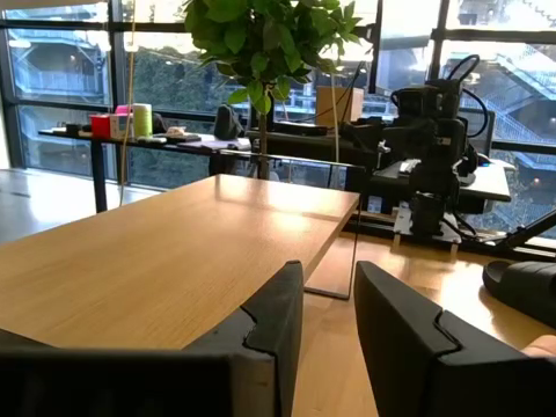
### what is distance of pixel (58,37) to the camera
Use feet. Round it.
13

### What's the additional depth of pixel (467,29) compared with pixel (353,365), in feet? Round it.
7

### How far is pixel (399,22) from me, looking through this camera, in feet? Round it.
8

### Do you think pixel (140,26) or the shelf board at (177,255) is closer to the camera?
shelf board at (177,255)

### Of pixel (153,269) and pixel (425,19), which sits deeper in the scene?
pixel (425,19)

